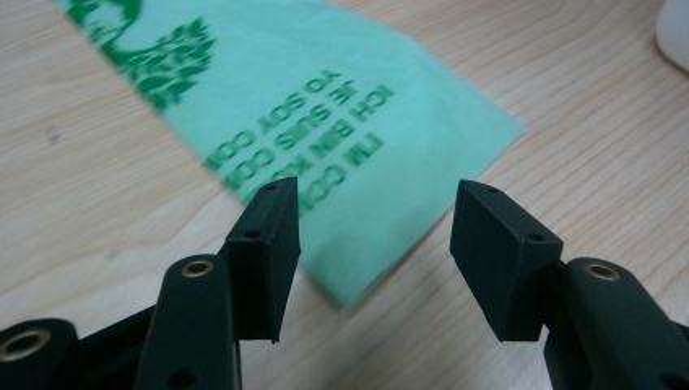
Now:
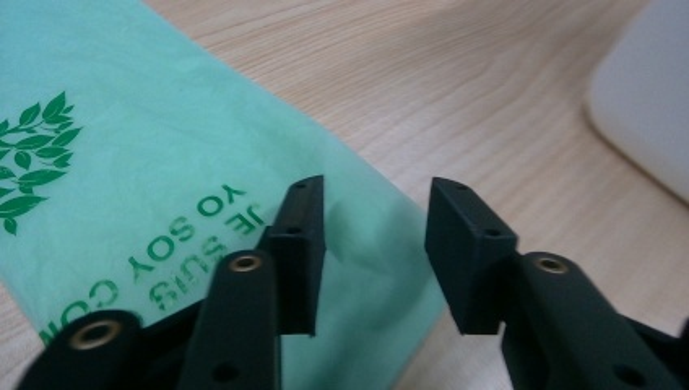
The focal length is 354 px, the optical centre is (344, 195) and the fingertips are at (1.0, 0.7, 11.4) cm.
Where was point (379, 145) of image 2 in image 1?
[467, 65]
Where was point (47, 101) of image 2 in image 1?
[190, 23]
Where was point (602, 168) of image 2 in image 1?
[669, 85]
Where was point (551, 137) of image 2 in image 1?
[620, 60]
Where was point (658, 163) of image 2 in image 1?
out of view
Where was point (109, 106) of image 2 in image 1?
[235, 24]
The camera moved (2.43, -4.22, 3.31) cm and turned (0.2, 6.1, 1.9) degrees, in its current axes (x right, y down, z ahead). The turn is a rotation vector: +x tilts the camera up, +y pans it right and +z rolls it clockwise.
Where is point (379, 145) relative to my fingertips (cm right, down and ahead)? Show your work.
In image 1: (467, 65)
Lens distortion: small
Without the rotation = (467, 65) rotated by (-0.2, -6.1, -1.9) degrees = (422, 67)
Parallax in y = 67 − 145 = -78 px
Pixels from centre = 67 − 195 = -128 px
Depth = (focal length × move down − pixels from centre × move ahead) / parallax = (354 × (-4.22) − (-128) × 3.31) / (-78) = (-1493.88 − (-423.68)) / (-78) = -1070.2 / (-78) = 13.7 cm
Right of the camera = (x − centre x) × depth / focal length = (379 − 344) × 13.7 / 354 = 1.4 cm
Down from the camera = (y − centre y) × depth / focal length = (145 − 195) × 13.7 / 354 = -1.9 cm
Offset = (right, down, depth) − fingertips = (1.4, -1.9, 13.7) − (1.0, 0.7, 11.4) = (0.4, -2.6, 2.3) cm
Would the fingertips close on that exact spot? no
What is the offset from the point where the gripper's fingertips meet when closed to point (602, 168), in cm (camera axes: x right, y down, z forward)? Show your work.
In image 1: (669, 85)
Lens distortion: small
Without the rotation = (669, 85) rotated by (-0.2, -6.1, -1.9) degrees = (602, 86)
Parallax in y = 86 − 168 = -82 px
Pixels from centre = 86 − 195 = -109 px
Depth = (focal length × move down − pixels from centre × move ahead) / parallax = (354 × (-4.22) − (-109) × 3.31) / (-82) = (-1493.88 − (-360.79)) / (-82) = -1133.09 / (-82) = 13.8 cm
Right of the camera ≈ 10.2 cm
Down from the camera ≈ -1.1 cm
Offset = (right, down, depth) − fingertips = (10.2, -1.1, 13.8) − (1.0, 0.7, 11.4) = (9.2, -1.8, 2.4) cm
Would the fingertips close on that exact spot? no
